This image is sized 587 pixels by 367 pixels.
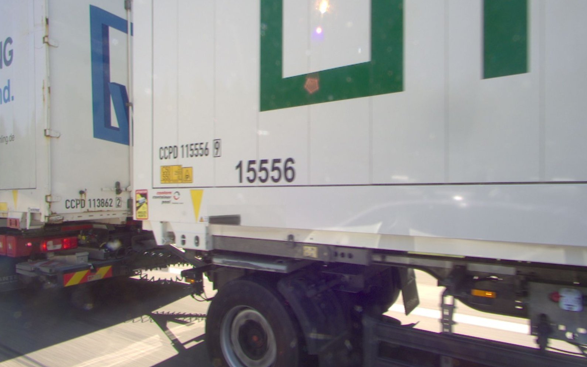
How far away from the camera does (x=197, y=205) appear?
108 inches

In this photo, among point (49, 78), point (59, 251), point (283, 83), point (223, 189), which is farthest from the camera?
point (59, 251)

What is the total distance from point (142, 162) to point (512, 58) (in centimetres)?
386

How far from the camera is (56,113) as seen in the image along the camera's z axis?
388 cm

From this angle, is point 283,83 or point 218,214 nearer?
point 283,83

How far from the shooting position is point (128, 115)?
418 cm

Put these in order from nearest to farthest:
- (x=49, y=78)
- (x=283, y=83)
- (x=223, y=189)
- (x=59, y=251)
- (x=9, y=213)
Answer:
(x=283, y=83) < (x=223, y=189) < (x=49, y=78) < (x=59, y=251) < (x=9, y=213)

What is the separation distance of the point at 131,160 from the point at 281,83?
2.58m

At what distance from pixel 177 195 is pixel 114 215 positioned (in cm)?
85

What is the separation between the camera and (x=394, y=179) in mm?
1977

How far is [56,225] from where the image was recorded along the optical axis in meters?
3.91

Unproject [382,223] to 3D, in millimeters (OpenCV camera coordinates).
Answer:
(496, 214, 2021)

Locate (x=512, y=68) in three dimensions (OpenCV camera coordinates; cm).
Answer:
(103, -52, 171)

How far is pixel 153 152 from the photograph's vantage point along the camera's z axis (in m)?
4.46

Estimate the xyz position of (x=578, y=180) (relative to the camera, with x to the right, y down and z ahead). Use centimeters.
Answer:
(124, -1, 157)

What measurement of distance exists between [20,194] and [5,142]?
745mm

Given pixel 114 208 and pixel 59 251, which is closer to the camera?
pixel 114 208

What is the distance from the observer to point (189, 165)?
283 cm

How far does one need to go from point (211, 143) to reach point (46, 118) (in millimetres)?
2475

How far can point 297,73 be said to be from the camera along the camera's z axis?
91.9 inches

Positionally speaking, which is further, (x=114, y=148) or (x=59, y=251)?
(x=59, y=251)

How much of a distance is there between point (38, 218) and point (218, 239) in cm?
273

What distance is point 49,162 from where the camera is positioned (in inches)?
156
